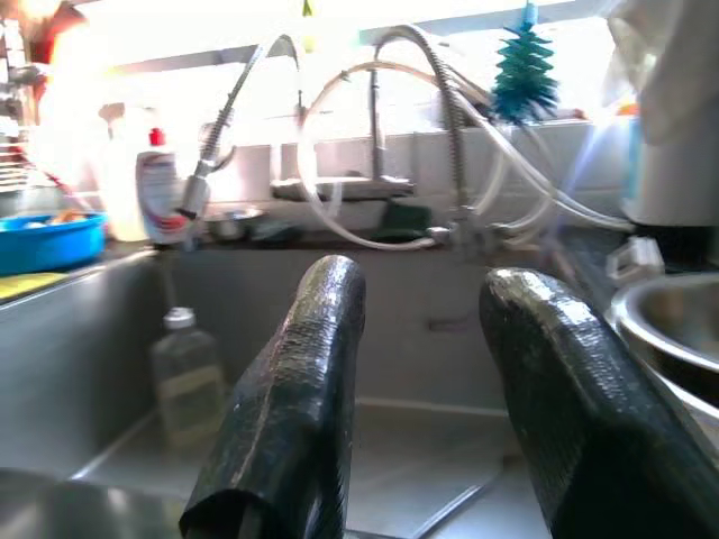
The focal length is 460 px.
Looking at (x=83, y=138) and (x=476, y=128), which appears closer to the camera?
(x=476, y=128)

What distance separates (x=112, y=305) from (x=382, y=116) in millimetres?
413

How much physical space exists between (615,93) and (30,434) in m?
0.715

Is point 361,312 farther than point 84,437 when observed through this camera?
No

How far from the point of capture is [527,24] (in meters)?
0.388

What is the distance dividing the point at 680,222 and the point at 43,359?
644 mm

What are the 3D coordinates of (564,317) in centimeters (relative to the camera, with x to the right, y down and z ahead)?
(3.3, 0.8, 7.0)

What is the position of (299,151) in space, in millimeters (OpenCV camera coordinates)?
(-73, -144, 572)

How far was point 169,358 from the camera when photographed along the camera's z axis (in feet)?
1.808

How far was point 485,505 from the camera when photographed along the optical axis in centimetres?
44.4

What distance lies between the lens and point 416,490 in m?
0.474

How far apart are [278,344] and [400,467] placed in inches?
19.52

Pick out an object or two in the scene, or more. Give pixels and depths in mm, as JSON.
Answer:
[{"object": "faucet hoses", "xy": [454, 126], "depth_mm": 404}, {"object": "pale bottle", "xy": [185, 375], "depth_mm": 561}]

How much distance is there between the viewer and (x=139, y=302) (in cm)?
60.9

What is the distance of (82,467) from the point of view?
522 mm

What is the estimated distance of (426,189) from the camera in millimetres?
575

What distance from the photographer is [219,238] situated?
62.6cm

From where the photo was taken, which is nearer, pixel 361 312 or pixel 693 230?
pixel 361 312
